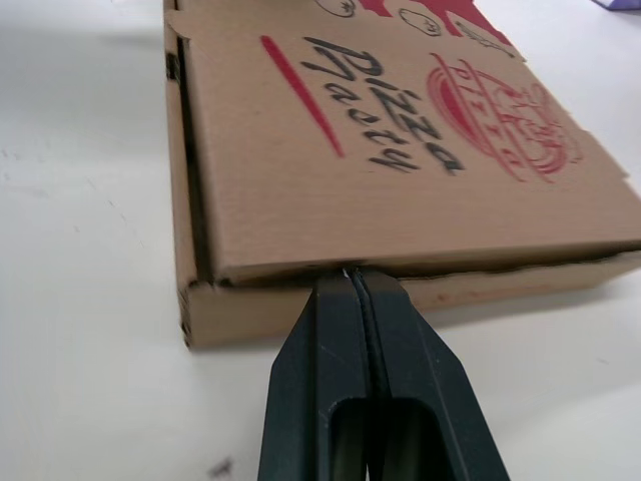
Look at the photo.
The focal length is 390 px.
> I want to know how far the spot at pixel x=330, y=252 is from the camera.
~0.094 metres
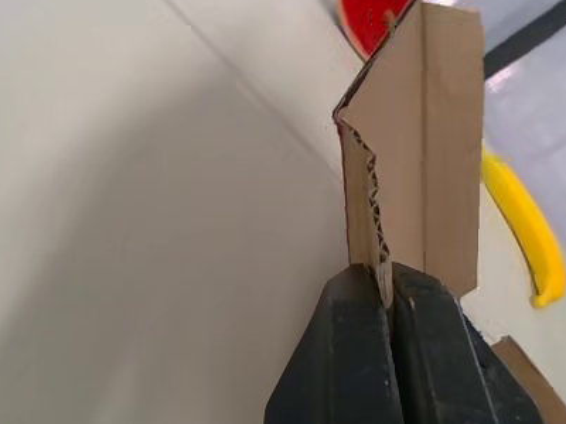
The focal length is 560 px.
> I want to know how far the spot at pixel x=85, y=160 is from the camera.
~0.181 metres
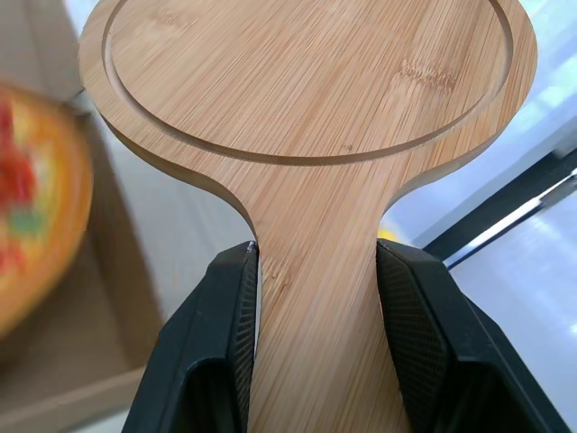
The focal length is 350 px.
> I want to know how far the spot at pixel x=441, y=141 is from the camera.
~0.118 metres
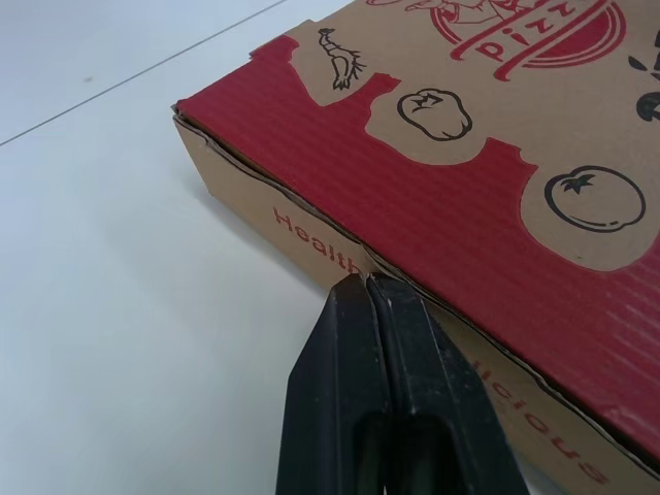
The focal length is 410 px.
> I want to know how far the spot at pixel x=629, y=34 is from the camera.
~0.137 metres
